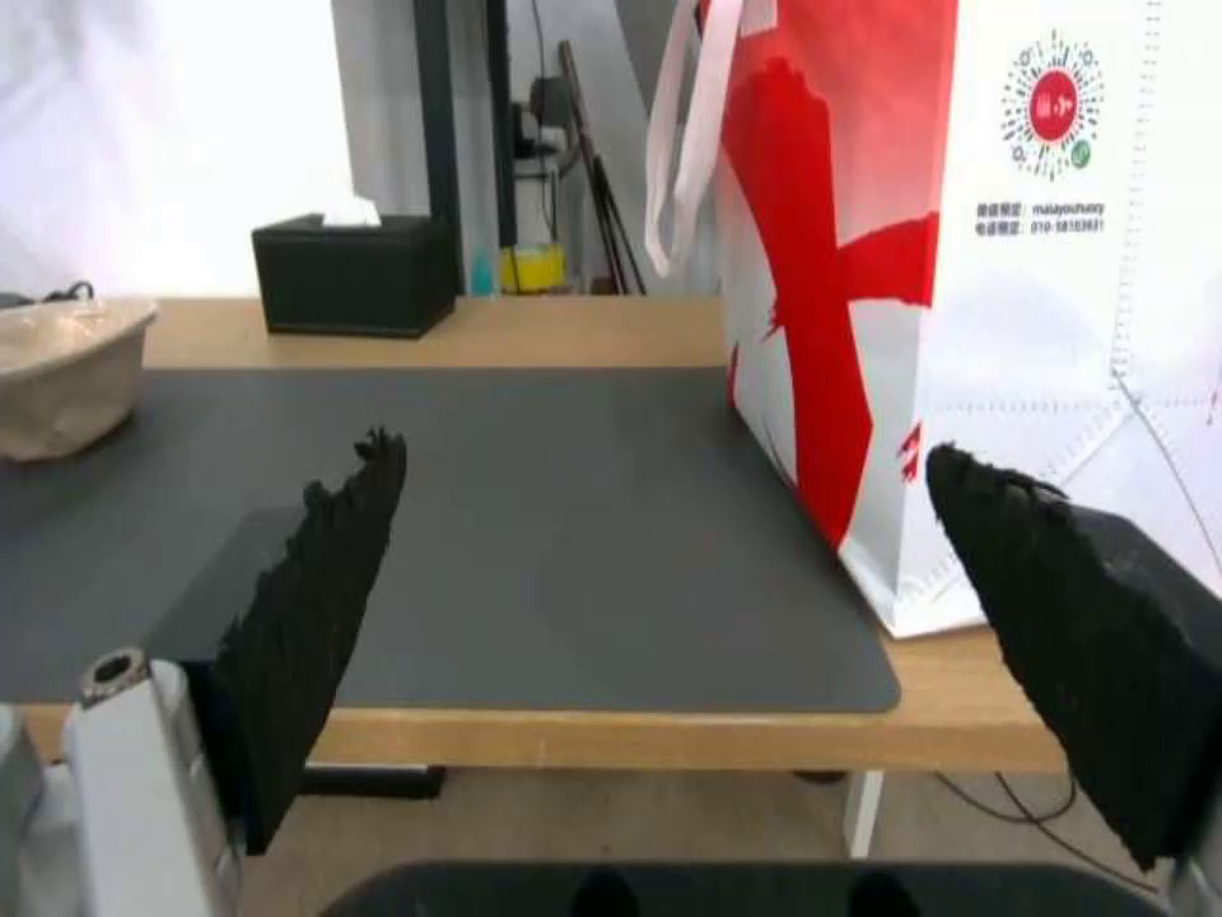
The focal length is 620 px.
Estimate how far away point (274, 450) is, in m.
0.51
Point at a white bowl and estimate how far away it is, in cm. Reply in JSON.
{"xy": [74, 352], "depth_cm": 44.6}
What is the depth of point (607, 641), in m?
0.33
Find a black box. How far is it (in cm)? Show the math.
Location: (383, 282)
Endpoints: (258, 274), (458, 277)
Size in pixels = √((458 - 258)² + (277 - 274)²) = 200 px
Actual size ≈ 23.5 cm
Depth = focal length · actual size / size in pixels = 620 · 23.5 / 200 = 72.8 cm
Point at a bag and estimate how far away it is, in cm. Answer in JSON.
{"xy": [969, 192], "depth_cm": 26.8}
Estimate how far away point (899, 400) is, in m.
0.30
